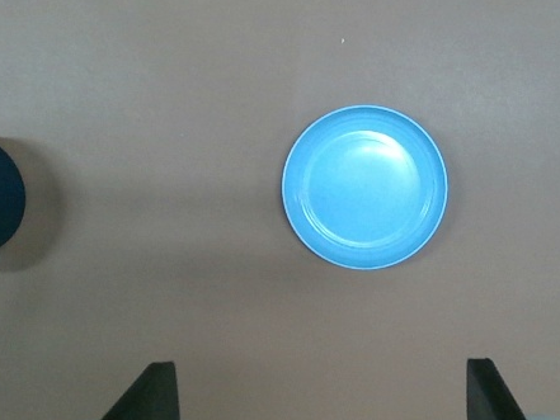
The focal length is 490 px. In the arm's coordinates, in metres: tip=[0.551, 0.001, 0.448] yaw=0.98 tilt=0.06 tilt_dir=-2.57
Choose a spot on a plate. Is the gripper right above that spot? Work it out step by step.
Plate: pixel (365, 182)
Where the gripper would land: (364, 206)
Gap right in the picture ≈ 0.001 m
Gap up in the picture ≈ 0.029 m
Picture right, in the arm's axes = (cos(yaw), sin(yaw)) = (cos(0.98), sin(0.98)) = (0.557, 0.830)
Picture up, in the arm's axes = (-sin(yaw), cos(yaw)) = (-0.830, 0.557)
Move = gap right × picture right + gap up × picture up = 0.001 × (0.557, 0.830) + 0.029 × (-0.830, 0.557) = (-0.024, 0.017) m
Goal = tip + move = (0.551, 0.001) + (-0.024, 0.017) = (0.527, 0.018) m
Length of the move = √((-0.024)² + 0.017²) = 0.029 m
Lined up (within 0.02 m)? 0.029 ≥ 0.02, so no
